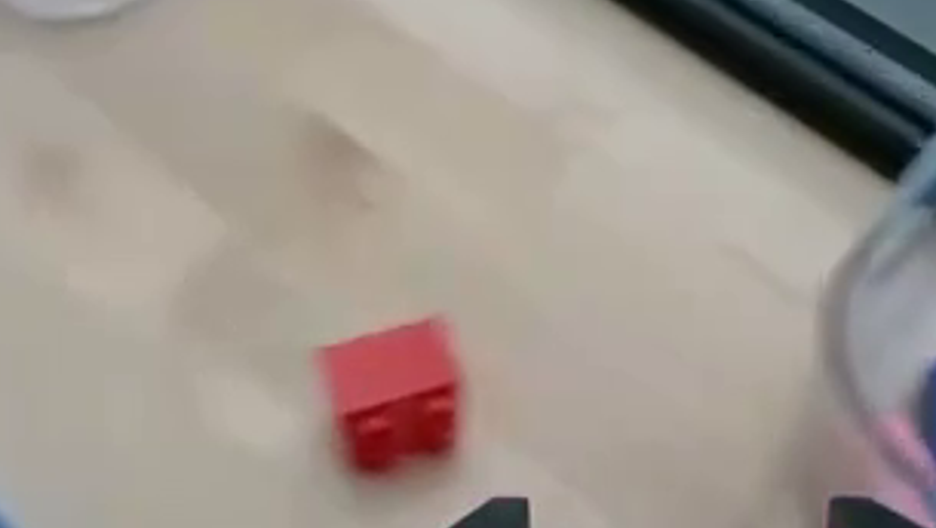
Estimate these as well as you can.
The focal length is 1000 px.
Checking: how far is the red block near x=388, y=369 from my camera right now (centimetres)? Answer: 24.0 centimetres
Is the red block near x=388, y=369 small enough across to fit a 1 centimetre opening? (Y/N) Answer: N
